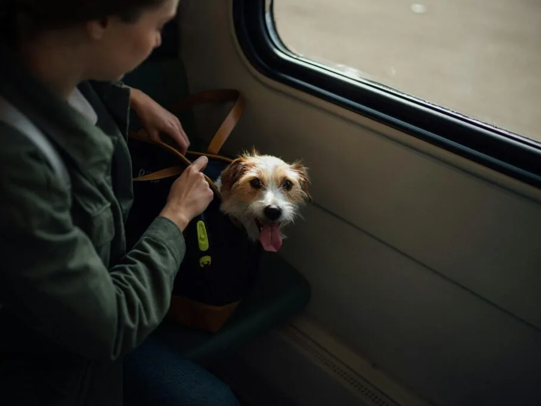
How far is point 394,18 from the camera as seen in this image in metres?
1.30

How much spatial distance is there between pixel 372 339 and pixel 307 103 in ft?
2.36

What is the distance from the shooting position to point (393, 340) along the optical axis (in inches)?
52.7

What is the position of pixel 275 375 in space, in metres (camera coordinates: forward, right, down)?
(1.54, 0.02, 0.57)

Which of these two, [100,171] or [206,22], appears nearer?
[100,171]

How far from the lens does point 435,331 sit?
4.03 feet

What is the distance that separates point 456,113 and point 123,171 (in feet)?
2.38

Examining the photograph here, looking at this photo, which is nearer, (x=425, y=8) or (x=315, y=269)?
(x=425, y=8)

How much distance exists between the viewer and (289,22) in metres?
1.40

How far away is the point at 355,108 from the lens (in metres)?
1.14

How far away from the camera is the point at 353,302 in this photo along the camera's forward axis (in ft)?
4.56

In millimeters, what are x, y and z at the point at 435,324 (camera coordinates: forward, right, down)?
(1223, 435, 321)

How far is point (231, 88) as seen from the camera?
143 centimetres

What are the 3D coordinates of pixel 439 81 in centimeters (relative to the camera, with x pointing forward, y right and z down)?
(119, 44, -31)

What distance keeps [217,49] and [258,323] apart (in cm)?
82

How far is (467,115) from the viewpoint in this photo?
3.43 feet

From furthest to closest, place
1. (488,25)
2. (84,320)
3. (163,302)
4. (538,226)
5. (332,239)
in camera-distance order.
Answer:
1. (332,239)
2. (488,25)
3. (538,226)
4. (163,302)
5. (84,320)

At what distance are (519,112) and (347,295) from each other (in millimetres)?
677

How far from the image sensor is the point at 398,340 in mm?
1324

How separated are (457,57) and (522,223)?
48 cm

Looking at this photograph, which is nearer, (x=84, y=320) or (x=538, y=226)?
(x=84, y=320)

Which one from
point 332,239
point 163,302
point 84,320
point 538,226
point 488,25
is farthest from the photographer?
point 332,239

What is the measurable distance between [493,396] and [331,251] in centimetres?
55
